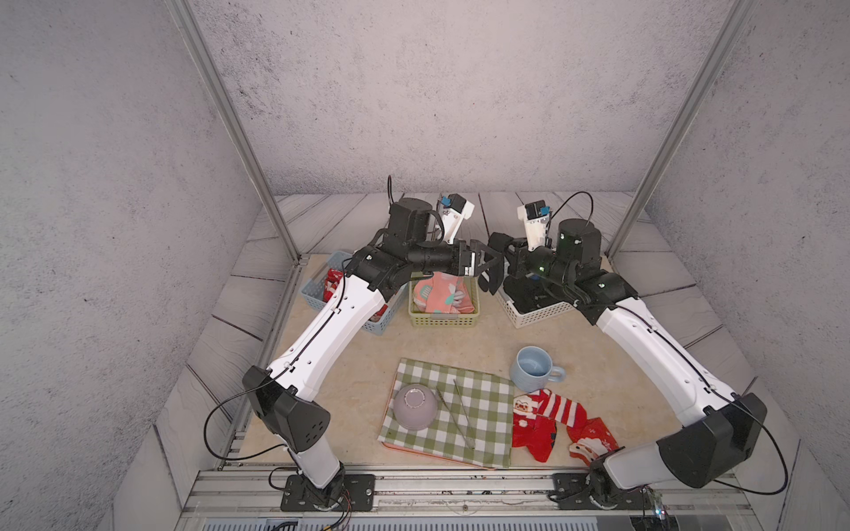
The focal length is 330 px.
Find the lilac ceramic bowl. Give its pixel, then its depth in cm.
(415, 405), 81.0 cm
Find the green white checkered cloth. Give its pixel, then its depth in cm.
(473, 423), 84.1 cm
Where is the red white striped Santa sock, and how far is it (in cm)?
(550, 405), 86.9 cm
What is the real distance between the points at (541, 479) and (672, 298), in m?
0.627
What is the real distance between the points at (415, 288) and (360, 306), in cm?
57.7
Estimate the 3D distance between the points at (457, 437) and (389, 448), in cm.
16.8
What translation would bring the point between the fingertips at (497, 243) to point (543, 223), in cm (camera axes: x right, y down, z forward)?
6.7, -2.6, -11.1
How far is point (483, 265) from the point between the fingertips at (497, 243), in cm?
15.3
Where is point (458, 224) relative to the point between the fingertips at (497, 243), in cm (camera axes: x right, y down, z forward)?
-9.7, -2.0, -13.7
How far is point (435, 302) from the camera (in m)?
1.028
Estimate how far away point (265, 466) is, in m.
0.816
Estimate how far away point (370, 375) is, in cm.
94.1
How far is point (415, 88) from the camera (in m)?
0.852
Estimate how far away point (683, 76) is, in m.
0.829
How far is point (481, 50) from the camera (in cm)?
78.4
